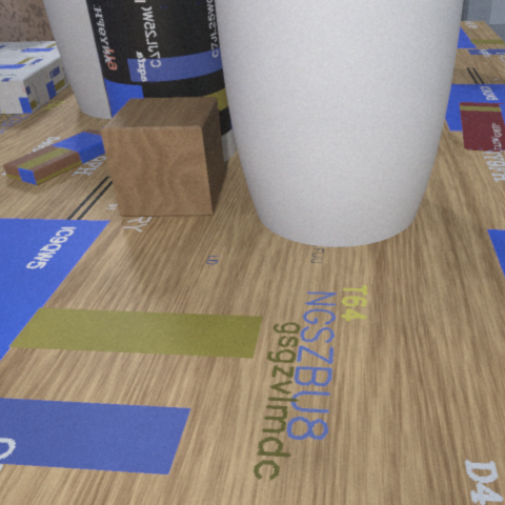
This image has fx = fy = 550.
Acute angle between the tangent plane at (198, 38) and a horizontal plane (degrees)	90
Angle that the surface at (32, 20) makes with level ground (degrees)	90
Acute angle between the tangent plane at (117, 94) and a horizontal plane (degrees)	90
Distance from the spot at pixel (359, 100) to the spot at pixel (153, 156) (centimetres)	9.8
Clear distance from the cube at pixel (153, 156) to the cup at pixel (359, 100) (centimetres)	1.2
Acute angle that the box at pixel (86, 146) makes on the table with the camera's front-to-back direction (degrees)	36
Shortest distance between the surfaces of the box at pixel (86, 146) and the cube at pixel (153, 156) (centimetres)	4.5
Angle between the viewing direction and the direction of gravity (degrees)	58
